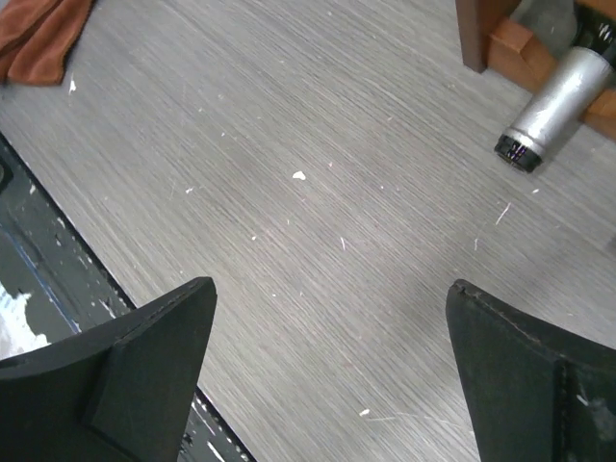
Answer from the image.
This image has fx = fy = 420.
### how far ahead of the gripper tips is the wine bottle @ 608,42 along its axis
13.6 cm

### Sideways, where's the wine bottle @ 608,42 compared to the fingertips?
14.8 cm to the right

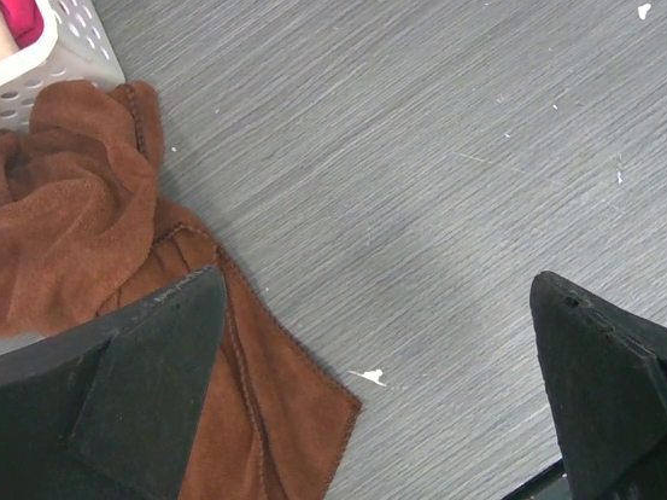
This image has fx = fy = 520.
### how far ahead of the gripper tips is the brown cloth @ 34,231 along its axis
8.0 cm

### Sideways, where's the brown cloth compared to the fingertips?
17.6 cm to the left

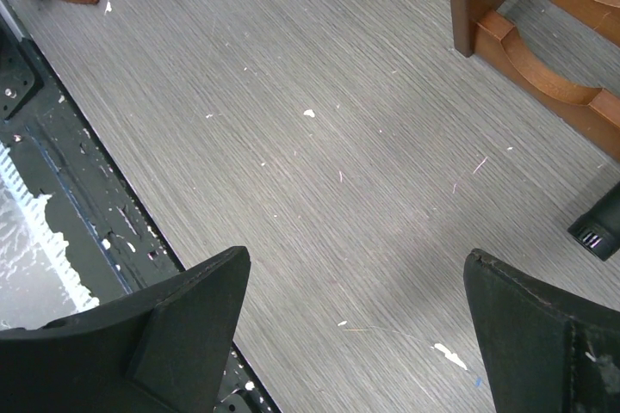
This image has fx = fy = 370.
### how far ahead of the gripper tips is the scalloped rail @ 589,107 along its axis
11.7 cm

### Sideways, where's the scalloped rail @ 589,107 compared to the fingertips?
14.8 cm to the right

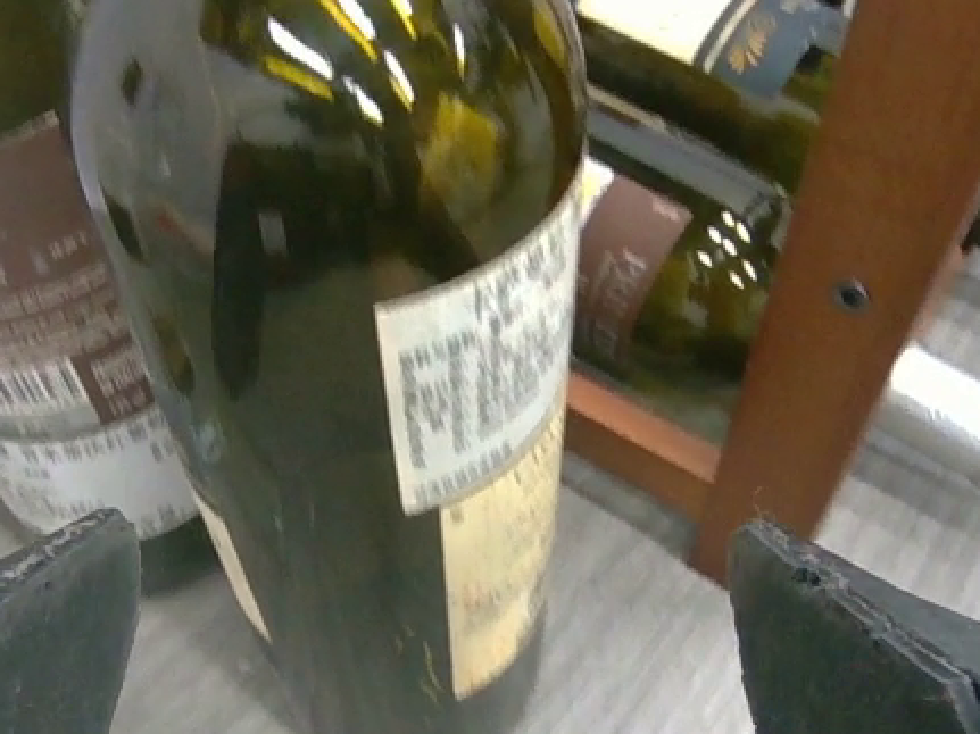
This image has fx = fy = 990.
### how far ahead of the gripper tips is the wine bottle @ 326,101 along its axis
1.7 cm

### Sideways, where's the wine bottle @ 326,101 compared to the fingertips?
1.2 cm to the left

